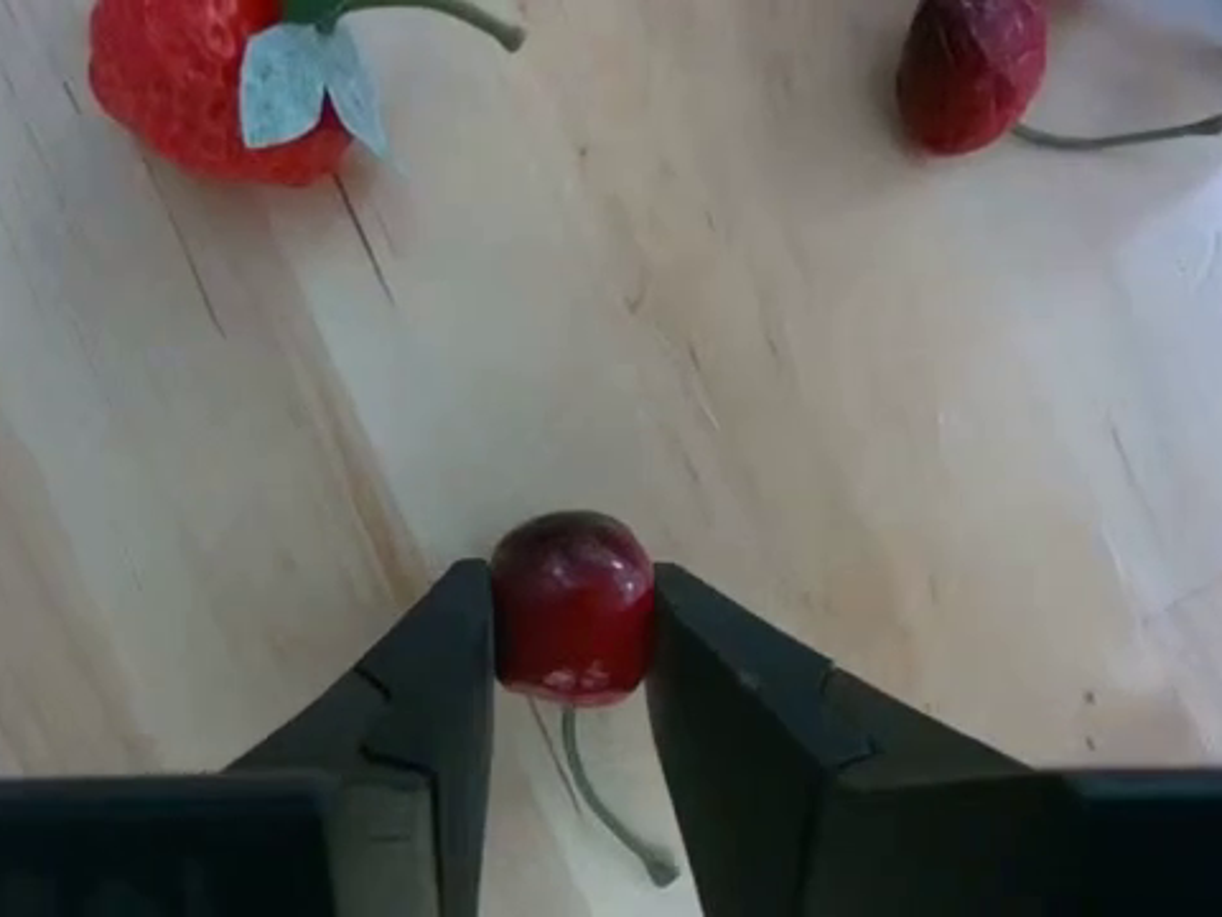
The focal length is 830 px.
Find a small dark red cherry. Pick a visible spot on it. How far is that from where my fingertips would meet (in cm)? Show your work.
Where the fingertips would meet: at (587, 602), depth ~ 10.9 cm
Small dark red cherry: at (574, 607), depth ~ 9.6 cm
Ahead = object depth - fingertip depth = 9.6 - 10.9 = -1.3 cm
Right of the fingertips ~ -0.3 cm
Down from the fingertips ~ -0.2 cm
Total distance = sqrt(ahead**2 + right**2 + down**2) = sqrt((-1.3)**2 + (-0.3)**2 + (-0.2)**2) = 1.3 cm
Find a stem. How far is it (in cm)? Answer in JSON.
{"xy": [1121, 138], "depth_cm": 12.1}
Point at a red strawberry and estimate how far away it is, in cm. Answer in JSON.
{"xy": [227, 82], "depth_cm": 9.0}
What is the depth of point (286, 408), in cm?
11.7
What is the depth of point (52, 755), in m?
0.115
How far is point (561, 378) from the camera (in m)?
0.118
